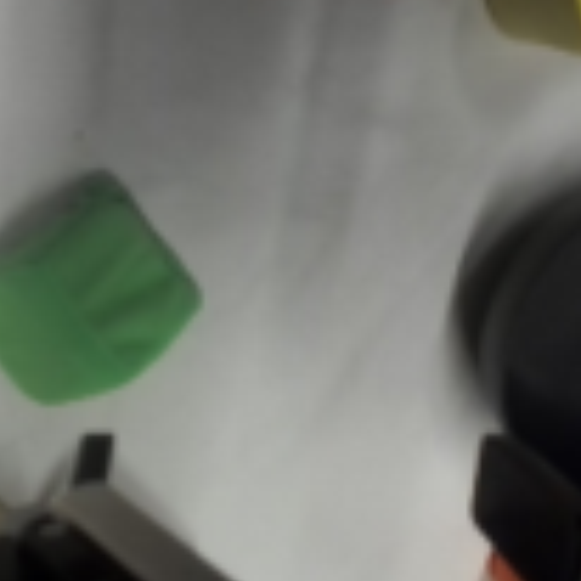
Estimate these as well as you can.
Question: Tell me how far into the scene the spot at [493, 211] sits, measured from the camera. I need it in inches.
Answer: 15.1 inches.

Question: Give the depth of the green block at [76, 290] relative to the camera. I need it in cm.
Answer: 28.8 centimetres.

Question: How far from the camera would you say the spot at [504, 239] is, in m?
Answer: 0.390 metres.

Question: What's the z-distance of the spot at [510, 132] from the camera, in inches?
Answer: 14.7 inches.

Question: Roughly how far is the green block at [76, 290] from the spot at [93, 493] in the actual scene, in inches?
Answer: 7.8 inches.

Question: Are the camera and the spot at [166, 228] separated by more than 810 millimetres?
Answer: No.

